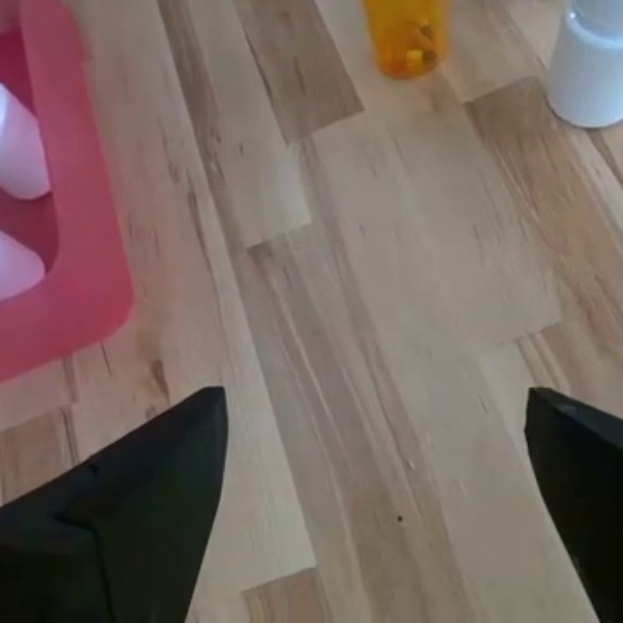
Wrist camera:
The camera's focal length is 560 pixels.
The orange bottle near <400, 52> appears at a camera distance of 10.7 in.
In the wrist camera view, aligning the jaws with the orange bottle near <400, 52> takes a move of 0.9 in right and 3.1 in up.
The forward distance from the fingertips along the gripper's pointing direction to the white bottle near <611, 37> is 5.4 in.
Seen from the hand camera, aiming at the white bottle near <611, 37> calls for a shift up.
To line up with the white bottle near <611, 37>, the gripper must shift right.
